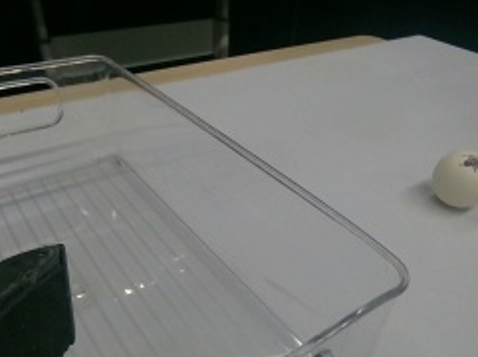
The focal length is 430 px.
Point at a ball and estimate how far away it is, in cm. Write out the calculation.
Pixel: (465, 179)
Opposite edges: (463, 151), (463, 209)
Apparent size = 209 - 151 = 58 px
True size ≈ 4.0 cm
Distance = focal length · true size / apparent size = 430 · 4.0 / 58 = 29.7 cm
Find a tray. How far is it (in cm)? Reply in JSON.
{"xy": [121, 252], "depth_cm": 25.8}
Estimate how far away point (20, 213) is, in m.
0.281
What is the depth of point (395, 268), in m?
0.143
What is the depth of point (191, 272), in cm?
24.9
